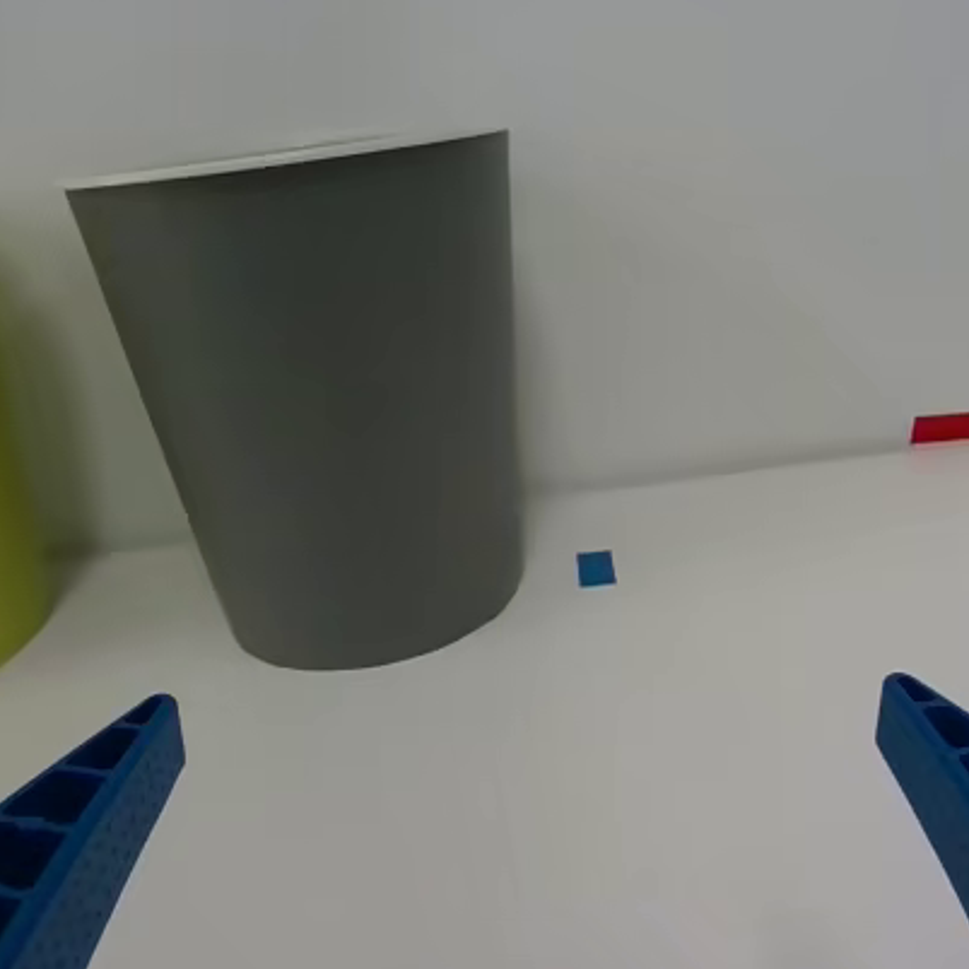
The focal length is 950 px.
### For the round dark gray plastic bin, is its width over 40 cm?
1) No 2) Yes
1

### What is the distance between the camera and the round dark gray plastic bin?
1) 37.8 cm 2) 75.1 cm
1

